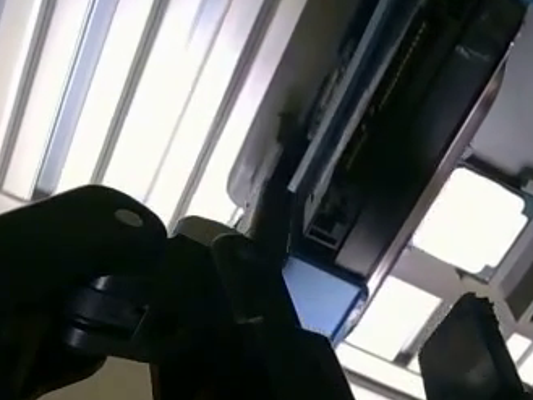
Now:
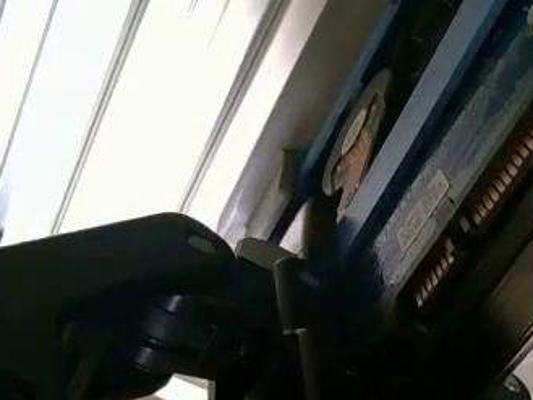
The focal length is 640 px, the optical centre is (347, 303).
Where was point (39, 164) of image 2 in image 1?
[81, 135]
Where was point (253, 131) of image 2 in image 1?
[254, 102]
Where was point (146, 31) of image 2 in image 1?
[165, 23]
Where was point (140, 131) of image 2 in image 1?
[162, 106]
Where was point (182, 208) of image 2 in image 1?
[198, 169]
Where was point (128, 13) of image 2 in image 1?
[151, 9]
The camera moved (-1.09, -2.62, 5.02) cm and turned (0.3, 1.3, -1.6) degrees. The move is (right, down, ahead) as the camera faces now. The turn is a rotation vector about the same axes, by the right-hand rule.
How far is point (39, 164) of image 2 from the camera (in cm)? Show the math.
In image 1: (81, 135)
Lens distortion: small
Without the rotation = (81, 135) rotated by (-0.3, -1.3, 1.6) degrees = (69, 129)
Shift in y = 129 - 164 = -35 px
Pixels from centre = 129 - 303 = -174 px
Depth = (focal length * move down - pixels from centre * move ahead) / shift = (640 * (-2.62) - (-174) * 5.02) / (-35) = (-1676.8 - (-873.48)) / (-35) = -803.32 / (-35) = 23.0 cm
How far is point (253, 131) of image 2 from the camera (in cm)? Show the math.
In image 1: (254, 102)
Lens distortion: small
Without the rotation = (254, 102) rotated by (-0.3, -1.3, 1.6) degrees = (245, 102)
Shift in y = 102 - 131 = -29 px
Pixels from centre = 102 - 303 = -201 px
Depth = (focal length * move down - pixels from centre * move ahead) / shift = (640 * (-2.62) - (-201) * 5.02) / (-29) = (-1676.8 - (-1009.02)) / (-29) = -667.78 / (-29) = 23.0 cm
